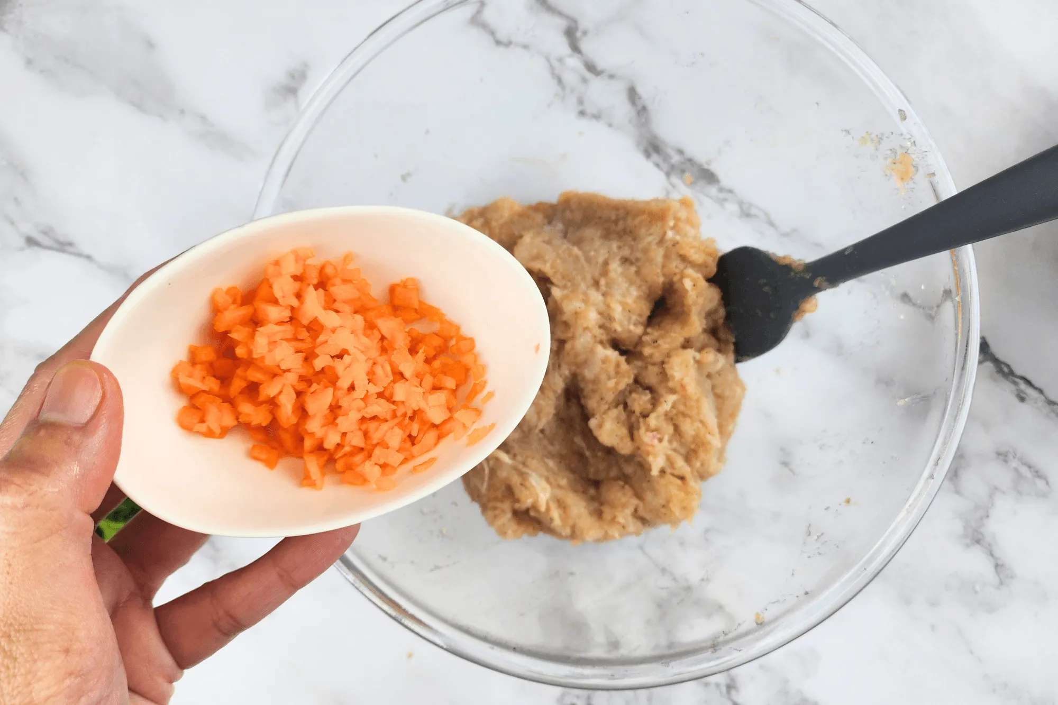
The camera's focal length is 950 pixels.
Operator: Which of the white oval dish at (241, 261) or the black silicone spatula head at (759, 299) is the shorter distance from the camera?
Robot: The white oval dish.
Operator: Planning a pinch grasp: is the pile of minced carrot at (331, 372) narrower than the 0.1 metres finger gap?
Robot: Yes.
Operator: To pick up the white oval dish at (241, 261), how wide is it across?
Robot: 0.085 metres.
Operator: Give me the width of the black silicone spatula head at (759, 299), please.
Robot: 0.034 metres.
